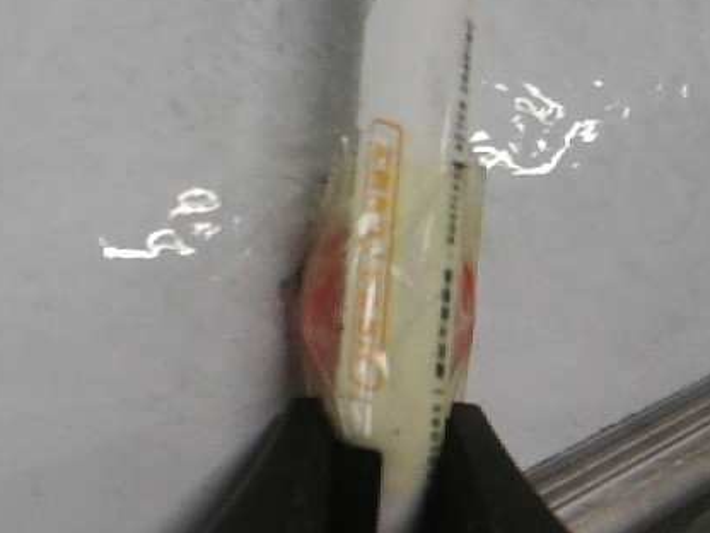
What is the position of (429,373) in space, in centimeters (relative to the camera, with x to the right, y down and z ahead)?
(0.9, 1.3, 9.9)

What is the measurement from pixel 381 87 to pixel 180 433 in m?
0.057

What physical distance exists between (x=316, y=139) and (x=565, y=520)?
0.080 metres

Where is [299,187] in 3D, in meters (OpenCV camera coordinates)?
(-0.008, -0.012, 0.125)

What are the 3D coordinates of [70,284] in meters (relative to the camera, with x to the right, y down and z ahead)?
(-0.037, 0.002, 0.112)

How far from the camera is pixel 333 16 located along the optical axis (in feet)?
0.411

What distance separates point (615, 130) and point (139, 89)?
8.6cm

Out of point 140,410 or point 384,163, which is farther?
point 140,410

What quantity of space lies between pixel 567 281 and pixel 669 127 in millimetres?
38

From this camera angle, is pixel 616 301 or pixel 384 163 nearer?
pixel 384 163

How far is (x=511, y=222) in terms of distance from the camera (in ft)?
0.468

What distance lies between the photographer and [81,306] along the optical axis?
4.44 inches

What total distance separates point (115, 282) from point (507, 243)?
6.5 cm

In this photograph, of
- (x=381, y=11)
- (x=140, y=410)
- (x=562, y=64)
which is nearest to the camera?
(x=381, y=11)

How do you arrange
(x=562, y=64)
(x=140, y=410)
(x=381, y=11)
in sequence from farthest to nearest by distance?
1. (x=562, y=64)
2. (x=140, y=410)
3. (x=381, y=11)

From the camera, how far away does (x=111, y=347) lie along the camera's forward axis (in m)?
0.115

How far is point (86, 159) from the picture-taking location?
111mm

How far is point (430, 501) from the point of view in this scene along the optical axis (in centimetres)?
10.1

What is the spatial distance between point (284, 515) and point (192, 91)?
0.060 m

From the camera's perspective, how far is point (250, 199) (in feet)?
0.400

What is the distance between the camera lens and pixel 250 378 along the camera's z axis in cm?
12.4

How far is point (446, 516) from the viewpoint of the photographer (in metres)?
0.095

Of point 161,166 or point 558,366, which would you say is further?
point 558,366
